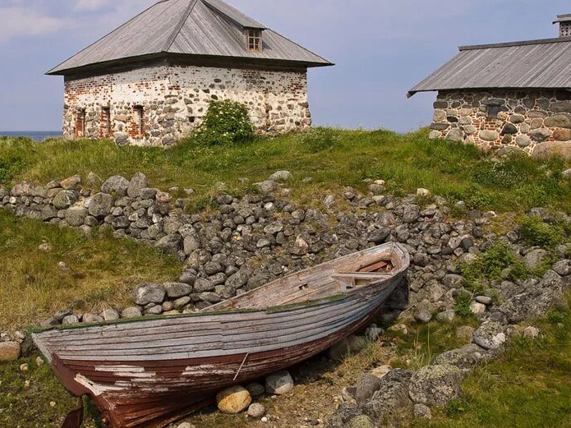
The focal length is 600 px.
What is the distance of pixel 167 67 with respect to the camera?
20.1 m

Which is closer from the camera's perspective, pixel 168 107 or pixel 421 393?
pixel 421 393

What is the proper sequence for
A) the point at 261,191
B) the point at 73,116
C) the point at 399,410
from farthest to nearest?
the point at 73,116, the point at 261,191, the point at 399,410

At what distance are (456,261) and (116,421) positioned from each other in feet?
24.7

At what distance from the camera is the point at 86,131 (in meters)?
23.6

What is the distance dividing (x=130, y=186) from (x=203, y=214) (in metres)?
2.50

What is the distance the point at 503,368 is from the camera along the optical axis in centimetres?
843

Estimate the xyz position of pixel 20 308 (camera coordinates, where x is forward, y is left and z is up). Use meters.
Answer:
(11.86, 5.33, -1.90)

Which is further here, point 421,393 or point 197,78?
point 197,78

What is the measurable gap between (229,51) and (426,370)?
51.1 ft

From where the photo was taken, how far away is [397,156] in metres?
17.4

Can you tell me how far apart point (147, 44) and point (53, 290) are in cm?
1126

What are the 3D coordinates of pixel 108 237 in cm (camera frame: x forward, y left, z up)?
(1464, 439, -59)

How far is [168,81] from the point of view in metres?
20.2

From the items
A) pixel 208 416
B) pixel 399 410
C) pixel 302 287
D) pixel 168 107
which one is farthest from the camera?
pixel 168 107

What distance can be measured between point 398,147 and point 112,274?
372 inches

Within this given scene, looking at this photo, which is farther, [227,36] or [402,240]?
[227,36]

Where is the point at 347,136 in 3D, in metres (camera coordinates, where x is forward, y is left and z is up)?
(20.75, -2.15, 2.67)

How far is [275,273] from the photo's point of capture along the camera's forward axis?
12.8 meters

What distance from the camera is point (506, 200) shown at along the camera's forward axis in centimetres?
1391

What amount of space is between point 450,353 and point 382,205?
230 inches

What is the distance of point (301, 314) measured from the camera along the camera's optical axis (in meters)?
9.55

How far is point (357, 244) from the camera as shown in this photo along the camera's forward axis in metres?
13.3
